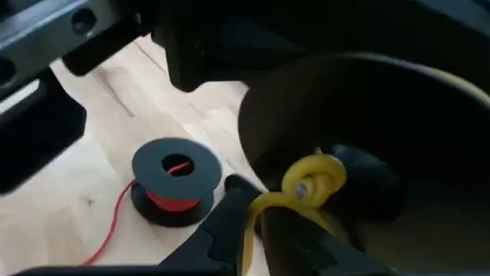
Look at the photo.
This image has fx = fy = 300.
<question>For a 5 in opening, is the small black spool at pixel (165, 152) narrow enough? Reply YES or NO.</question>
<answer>YES</answer>
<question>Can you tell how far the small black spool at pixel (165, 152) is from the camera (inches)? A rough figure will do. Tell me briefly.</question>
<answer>9 in or so.</answer>
